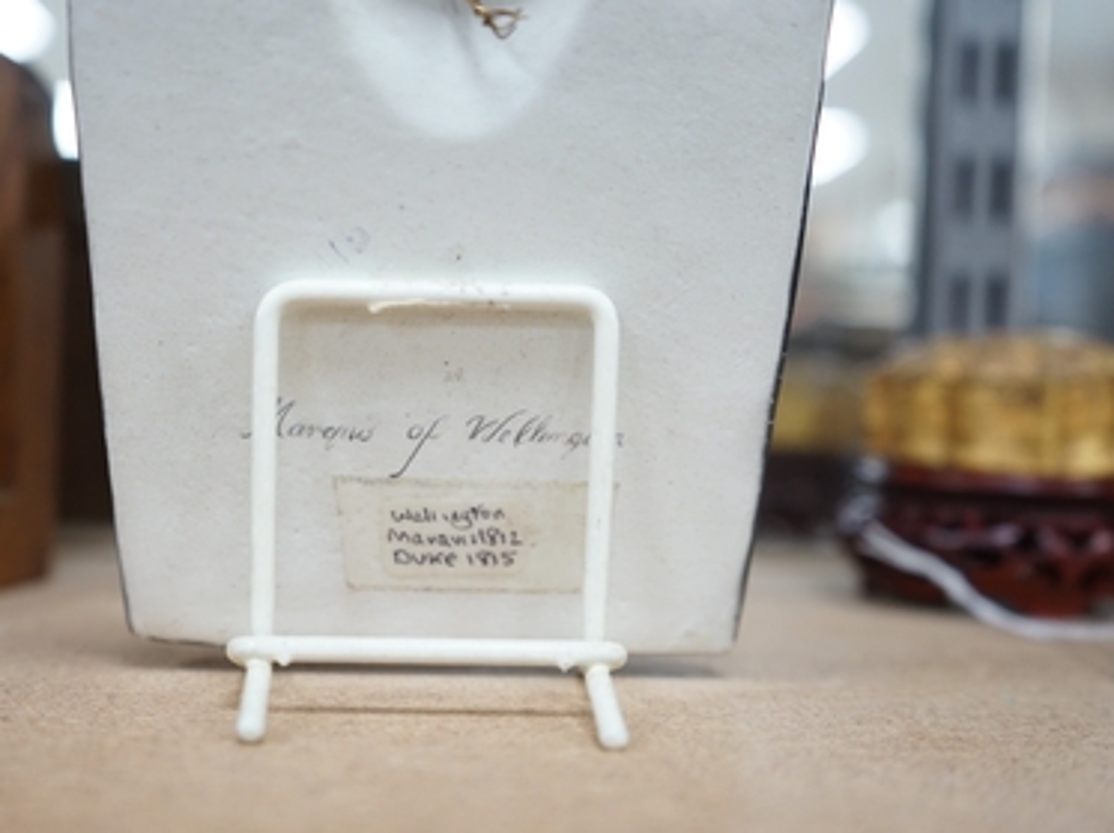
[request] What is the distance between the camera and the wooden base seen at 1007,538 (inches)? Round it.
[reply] 21 inches
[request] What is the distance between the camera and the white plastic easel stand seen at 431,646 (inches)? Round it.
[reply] 15 inches
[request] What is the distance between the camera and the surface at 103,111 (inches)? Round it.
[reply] 15 inches
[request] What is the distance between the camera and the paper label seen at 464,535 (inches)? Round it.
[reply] 16 inches
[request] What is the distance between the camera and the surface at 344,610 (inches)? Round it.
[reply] 16 inches
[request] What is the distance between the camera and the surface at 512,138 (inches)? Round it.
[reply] 15 inches
